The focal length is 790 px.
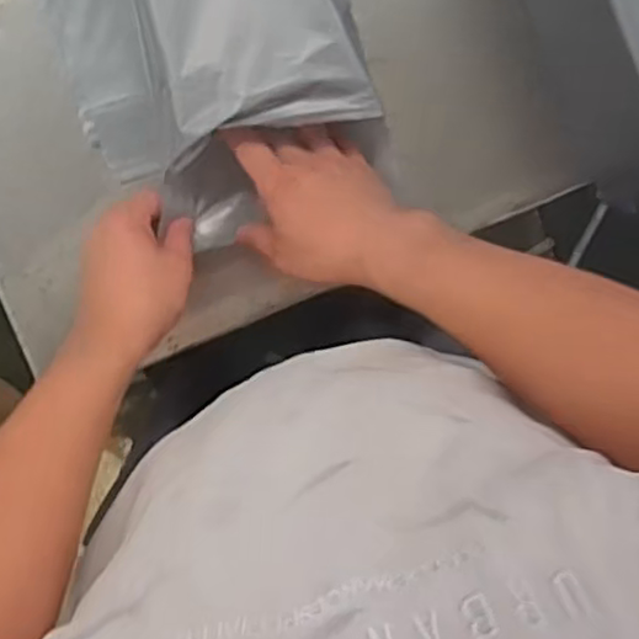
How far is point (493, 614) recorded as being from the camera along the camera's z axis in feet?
0.830

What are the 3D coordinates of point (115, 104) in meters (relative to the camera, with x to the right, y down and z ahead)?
(-0.165, -0.175, 0.625)

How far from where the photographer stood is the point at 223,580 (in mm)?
305

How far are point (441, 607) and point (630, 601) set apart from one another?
0.056 m

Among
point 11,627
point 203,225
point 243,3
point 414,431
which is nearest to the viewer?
point 414,431

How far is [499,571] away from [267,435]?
15.1cm

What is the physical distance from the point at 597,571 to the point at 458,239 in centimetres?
30.1

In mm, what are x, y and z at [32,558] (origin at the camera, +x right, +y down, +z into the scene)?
(-159, 130, 454)

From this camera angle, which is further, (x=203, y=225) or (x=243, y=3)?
(x=203, y=225)

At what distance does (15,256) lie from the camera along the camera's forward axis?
2.108 ft

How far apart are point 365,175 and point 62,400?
0.853 feet

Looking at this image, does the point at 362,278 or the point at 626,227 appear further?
the point at 626,227

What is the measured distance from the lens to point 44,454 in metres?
0.468

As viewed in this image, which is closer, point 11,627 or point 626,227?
point 11,627

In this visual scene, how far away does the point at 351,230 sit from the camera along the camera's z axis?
552 mm

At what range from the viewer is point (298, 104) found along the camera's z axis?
559 millimetres

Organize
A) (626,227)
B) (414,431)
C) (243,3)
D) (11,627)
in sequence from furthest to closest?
1. (626,227)
2. (243,3)
3. (11,627)
4. (414,431)

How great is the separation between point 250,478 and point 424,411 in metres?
0.094

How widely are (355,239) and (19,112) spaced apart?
300mm

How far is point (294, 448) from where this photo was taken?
0.370 meters

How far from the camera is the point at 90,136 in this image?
0.629m

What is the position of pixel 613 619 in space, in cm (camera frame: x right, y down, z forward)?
(8.5, 8.6, 24.2)

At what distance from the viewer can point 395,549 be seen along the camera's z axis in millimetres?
293
